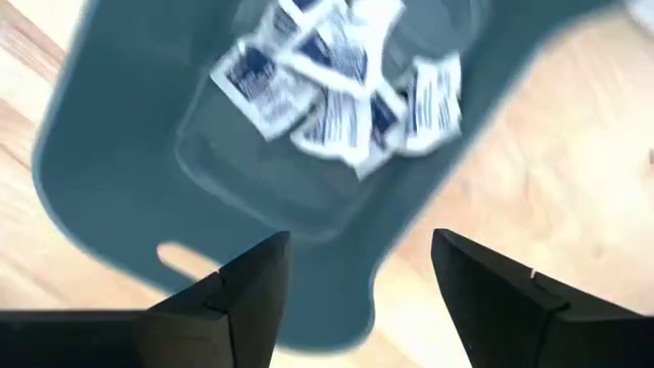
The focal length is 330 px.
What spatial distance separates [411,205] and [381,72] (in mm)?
73

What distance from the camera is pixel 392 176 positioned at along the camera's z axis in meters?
0.189

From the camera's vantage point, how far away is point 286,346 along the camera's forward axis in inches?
5.41

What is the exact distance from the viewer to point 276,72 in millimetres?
168

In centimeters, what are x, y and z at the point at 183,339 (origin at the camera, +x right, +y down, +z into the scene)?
(-2.0, 2.1, 4.4)

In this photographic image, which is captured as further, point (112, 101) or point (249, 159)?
point (249, 159)

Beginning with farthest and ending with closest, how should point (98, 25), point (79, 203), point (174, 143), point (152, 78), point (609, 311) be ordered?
point (174, 143) > point (152, 78) > point (79, 203) > point (98, 25) > point (609, 311)

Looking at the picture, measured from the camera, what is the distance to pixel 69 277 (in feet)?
0.696

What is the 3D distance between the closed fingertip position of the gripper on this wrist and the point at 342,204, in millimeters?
89

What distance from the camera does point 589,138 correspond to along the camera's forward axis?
0.189m

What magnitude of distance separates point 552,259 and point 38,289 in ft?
1.101

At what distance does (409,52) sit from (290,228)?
119 mm

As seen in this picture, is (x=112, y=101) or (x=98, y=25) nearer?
(x=98, y=25)

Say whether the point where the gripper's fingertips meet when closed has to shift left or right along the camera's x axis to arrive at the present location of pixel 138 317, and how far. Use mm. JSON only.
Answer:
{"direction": "left", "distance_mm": 31}

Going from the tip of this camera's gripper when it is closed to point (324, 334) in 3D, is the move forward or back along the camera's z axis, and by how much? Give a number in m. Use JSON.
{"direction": "forward", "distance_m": 0.033}

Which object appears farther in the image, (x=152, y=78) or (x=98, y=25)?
(x=152, y=78)

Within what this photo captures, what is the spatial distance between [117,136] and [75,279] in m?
0.132

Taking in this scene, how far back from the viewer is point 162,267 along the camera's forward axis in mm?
135

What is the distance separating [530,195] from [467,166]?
0.045 meters

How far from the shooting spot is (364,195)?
19.6 cm

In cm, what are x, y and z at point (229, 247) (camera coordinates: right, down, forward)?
(-5.0, 3.1, 16.5)

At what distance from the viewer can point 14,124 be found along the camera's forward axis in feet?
0.601

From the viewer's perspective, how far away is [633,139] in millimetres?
189

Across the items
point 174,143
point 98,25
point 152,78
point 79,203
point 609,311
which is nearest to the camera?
point 609,311

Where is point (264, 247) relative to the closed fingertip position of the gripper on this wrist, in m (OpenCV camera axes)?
(-0.028, -0.002, -0.021)

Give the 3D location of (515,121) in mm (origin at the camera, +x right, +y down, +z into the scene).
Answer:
(105, -36, 186)

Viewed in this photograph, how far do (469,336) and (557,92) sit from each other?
6.33 inches
